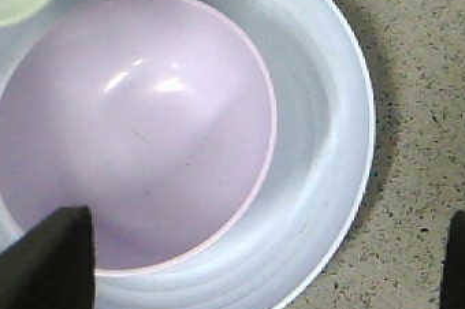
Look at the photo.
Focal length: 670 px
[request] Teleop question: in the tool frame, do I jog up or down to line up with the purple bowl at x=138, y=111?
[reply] You'd move down.
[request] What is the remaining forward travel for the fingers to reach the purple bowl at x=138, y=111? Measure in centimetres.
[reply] Approximately 22.3 centimetres.
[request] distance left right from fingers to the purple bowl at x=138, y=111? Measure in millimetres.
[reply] 68 millimetres to the left, approximately.
